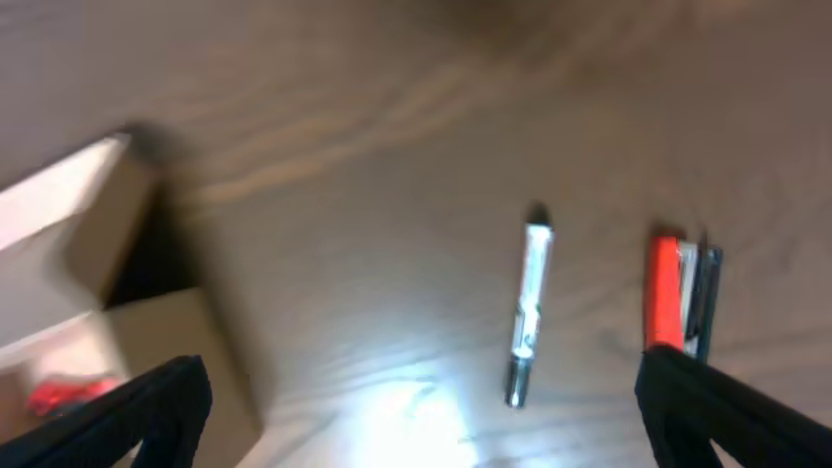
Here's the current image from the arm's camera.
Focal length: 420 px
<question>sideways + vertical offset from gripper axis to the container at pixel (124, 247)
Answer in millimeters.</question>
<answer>Left by 200 mm / down by 58 mm</answer>
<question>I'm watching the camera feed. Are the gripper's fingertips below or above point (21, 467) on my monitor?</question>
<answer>Above</answer>
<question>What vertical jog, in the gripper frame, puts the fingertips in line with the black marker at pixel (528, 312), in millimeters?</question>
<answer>Down by 106 mm</answer>
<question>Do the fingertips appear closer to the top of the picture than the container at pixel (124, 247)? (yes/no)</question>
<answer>No</answer>
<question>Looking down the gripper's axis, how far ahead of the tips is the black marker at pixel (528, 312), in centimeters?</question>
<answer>18.0 cm</answer>
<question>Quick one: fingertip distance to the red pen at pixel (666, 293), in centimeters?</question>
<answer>24.4 cm</answer>
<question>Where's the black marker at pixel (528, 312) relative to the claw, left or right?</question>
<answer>Right</answer>
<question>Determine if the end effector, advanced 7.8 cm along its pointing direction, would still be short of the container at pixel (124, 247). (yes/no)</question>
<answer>Yes</answer>
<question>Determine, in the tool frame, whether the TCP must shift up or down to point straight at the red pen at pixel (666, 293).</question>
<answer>Down</answer>
